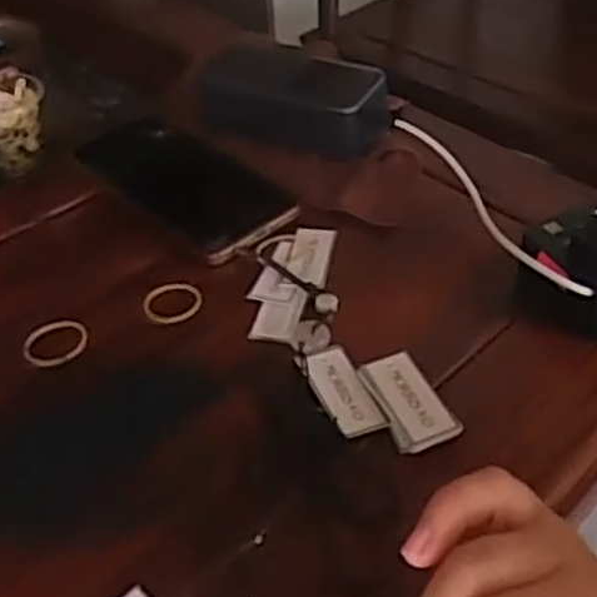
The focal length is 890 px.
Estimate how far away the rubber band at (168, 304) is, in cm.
51.0
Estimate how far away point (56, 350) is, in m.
0.479
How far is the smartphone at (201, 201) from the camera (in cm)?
59.7
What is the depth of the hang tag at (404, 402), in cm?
44.3
